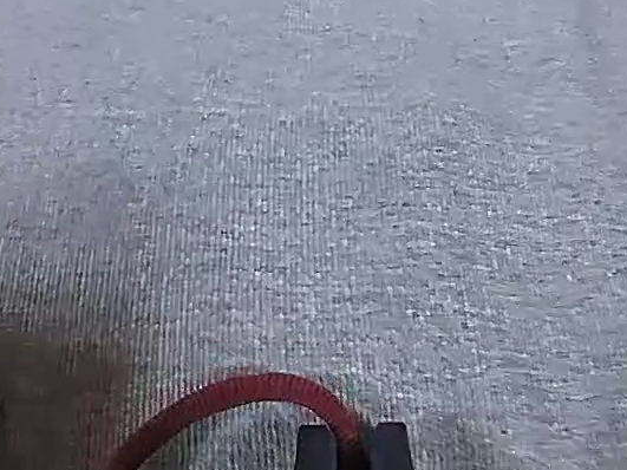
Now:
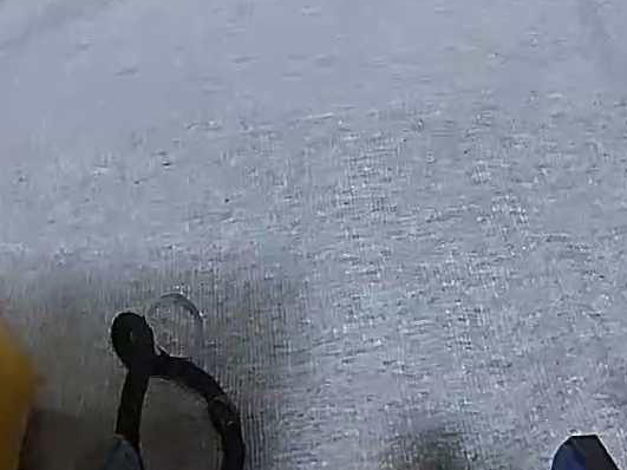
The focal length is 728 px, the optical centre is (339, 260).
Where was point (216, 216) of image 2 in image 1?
[43, 233]
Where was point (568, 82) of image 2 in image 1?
[553, 123]
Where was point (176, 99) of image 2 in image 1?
[33, 46]
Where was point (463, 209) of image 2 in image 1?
[388, 290]
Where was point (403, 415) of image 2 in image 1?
out of view
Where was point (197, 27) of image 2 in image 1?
out of view
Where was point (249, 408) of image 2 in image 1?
out of view
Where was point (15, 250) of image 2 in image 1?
out of view
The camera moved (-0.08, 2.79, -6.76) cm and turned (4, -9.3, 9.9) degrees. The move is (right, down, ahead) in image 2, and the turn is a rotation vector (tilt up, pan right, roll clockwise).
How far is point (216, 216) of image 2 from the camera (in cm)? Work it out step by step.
Same point in image 1: (43, 233)
Lens distortion: too large to triangulate
Estimated depth ~ 22.8 cm
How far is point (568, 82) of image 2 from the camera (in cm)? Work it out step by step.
Same point in image 1: (553, 123)
Lens distortion: too large to triangulate
Estimated depth ~ 24.9 cm
